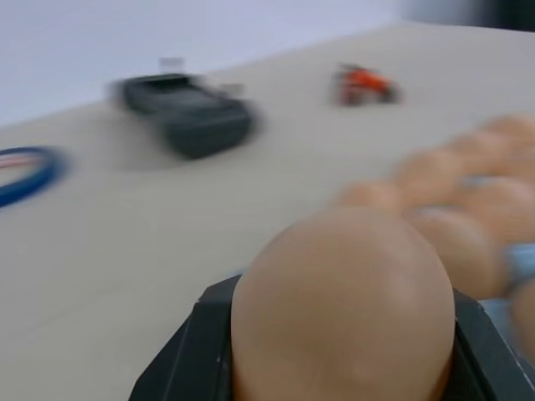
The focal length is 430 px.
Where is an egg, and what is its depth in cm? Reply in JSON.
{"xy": [343, 305], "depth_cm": 6.4}
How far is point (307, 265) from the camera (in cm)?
6.7
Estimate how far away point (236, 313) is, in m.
0.070
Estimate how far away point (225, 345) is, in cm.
6.8
